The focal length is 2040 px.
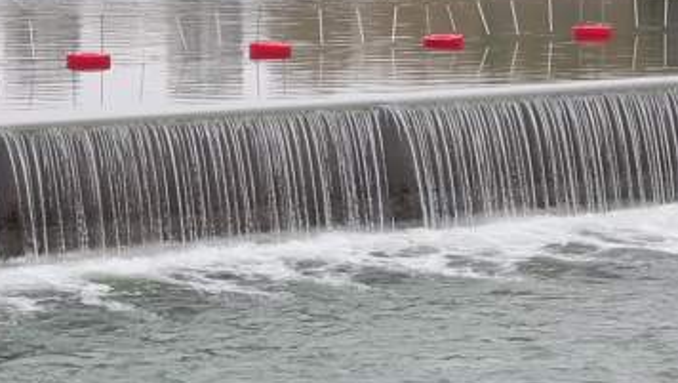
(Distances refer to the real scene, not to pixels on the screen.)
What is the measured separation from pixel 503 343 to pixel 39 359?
18.0 ft

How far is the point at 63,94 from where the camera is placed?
30.9 meters

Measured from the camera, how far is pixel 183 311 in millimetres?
24945

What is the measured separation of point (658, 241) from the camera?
95.5 ft

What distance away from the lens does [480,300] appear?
25932mm

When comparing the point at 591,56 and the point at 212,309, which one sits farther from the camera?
the point at 591,56

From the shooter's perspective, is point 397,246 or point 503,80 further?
point 503,80

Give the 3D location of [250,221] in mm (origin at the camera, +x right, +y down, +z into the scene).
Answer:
(-1216, 418, 27976)

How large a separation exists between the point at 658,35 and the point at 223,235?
16.4 meters

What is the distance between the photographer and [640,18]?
45.4m

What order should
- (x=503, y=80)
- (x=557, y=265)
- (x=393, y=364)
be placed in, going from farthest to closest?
1. (x=503, y=80)
2. (x=557, y=265)
3. (x=393, y=364)

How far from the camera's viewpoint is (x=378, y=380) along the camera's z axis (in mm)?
22938

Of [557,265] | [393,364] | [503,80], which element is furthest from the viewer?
[503,80]

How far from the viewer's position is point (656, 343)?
24.5 metres

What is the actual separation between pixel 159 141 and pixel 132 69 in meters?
6.54

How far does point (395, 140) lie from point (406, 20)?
574 inches

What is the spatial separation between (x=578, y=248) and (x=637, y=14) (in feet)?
61.7

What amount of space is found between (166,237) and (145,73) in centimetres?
664

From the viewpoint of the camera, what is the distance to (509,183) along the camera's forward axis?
29982 mm

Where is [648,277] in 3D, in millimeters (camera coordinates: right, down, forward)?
(4116, 1138, 27243)

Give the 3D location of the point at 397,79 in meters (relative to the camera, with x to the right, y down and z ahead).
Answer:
(0.95, -1.83, 33.24)

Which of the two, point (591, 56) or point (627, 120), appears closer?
point (627, 120)

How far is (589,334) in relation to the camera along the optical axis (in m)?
24.7
